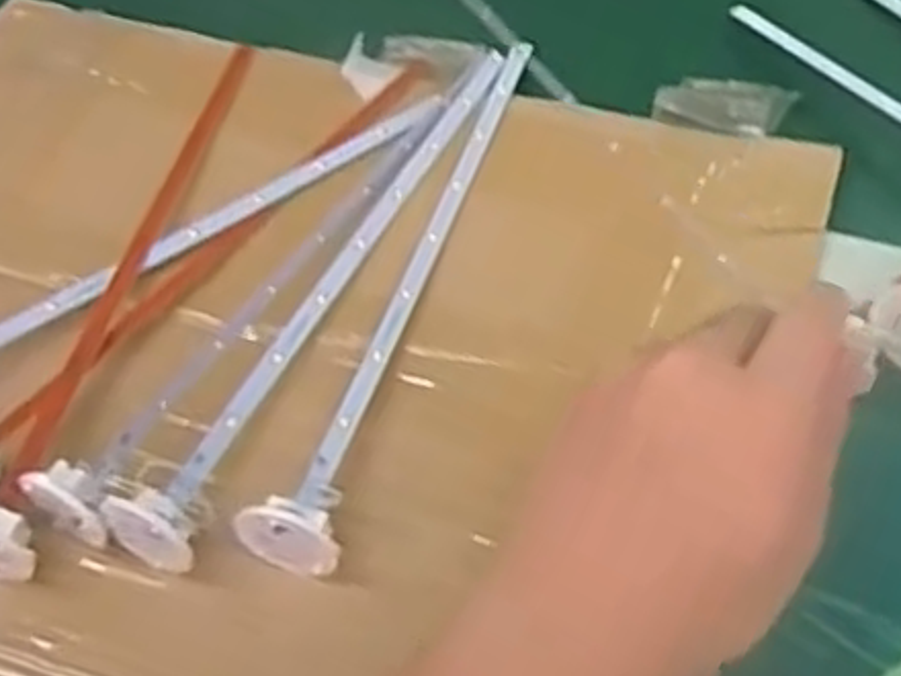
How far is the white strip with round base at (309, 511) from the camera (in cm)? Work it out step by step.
Edges: (514, 45), (311, 578)
Physical size: about 24.5 cm
Size in pixels = sqrt((514 - 311)^2 + (578 - 45)^2) = 570 px
Focal length: about 1230 px
Distance = focal length * physical size / size in pixels = 1230 * 24.5 / 570 = 52.9 cm
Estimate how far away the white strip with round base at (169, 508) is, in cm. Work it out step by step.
Edges: (491, 51), (161, 571)
Physical size: about 26.6 cm
Size in pixels = sqrt((491 - 161)^2 + (571 - 51)^2) = 616 px
Distance = focal length * physical size / size in pixels = 1230 * 26.6 / 616 = 53.1 cm
